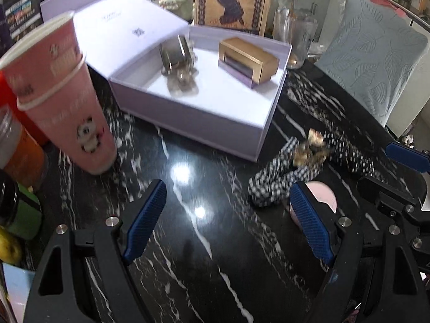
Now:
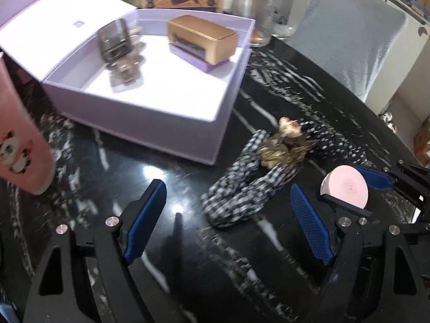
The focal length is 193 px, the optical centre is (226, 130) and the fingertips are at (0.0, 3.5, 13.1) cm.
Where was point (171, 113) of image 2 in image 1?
[223, 118]
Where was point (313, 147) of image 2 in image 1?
[332, 155]
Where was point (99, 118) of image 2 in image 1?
[160, 116]
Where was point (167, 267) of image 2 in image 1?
[213, 236]
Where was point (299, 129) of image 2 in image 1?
[322, 140]
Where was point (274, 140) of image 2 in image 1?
[303, 146]
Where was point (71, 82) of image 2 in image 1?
[134, 83]
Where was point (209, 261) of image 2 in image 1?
[247, 233]
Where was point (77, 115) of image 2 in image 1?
[138, 111]
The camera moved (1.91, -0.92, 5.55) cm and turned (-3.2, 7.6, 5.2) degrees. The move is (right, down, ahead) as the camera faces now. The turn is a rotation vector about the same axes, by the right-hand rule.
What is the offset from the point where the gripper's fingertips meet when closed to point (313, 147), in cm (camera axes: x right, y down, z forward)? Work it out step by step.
Same point in image 1: (332, 155)
Lens distortion: noticeable, but triangulation still works here
Corrected for the turn = (332, 155) rotated by (3.2, -7.6, -5.2) degrees = (302, 135)
Parallax in y = 135 - 147 = -12 px
Pixels from centre = 135 - 130 = 5 px
Depth = (focal length * move down - pixels from centre * move ahead) / parallax = (193 * (-0.92) - 5 * 5.55) / (-12) = (-177.56 - 27.75) / (-12) = -205.31 / (-12) = 17.1 cm
Right of the camera: about 8.4 cm
Down from the camera: about 1.7 cm
From the fingertips = (right, down, depth) - fingertips = (8.4, 1.7, 17.1) - (0.0, 3.5, 13.1) = (8.4, -1.8, 4.0) cm
Between the fingers? no
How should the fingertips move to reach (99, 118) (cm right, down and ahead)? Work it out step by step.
Same point in image 1: (160, 116)
Lens distortion: too large to triangulate
Depth by eye: about 16.8 cm
Right of the camera: about -13.2 cm
Down from the camera: about -1.2 cm
From the fingertips = (right, down, depth) - fingertips = (-13.2, -1.2, 16.8) - (0.0, 3.5, 13.1) = (-13.2, -4.7, 3.7) cm
Between the fingers? no
